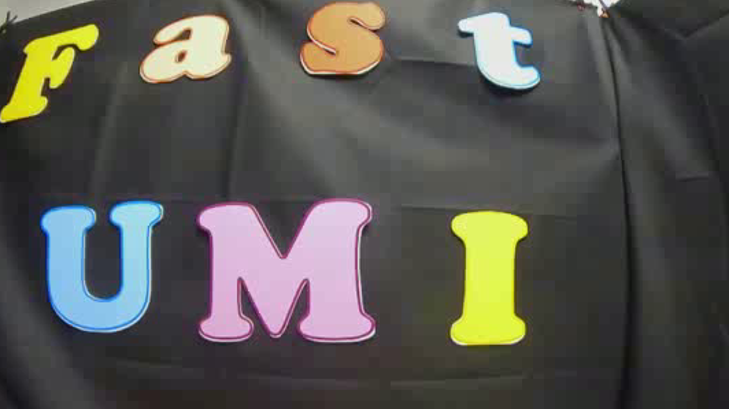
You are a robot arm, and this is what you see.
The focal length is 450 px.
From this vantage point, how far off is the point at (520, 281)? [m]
Close to 0.845 m.

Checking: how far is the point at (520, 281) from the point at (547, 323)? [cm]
That's roughly 11.7 cm.

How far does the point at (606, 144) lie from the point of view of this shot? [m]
That's 0.942 m.

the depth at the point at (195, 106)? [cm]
Close to 94.3 cm.

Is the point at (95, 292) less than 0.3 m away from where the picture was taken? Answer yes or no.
No.

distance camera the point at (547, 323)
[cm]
Approximately 82.2 cm.

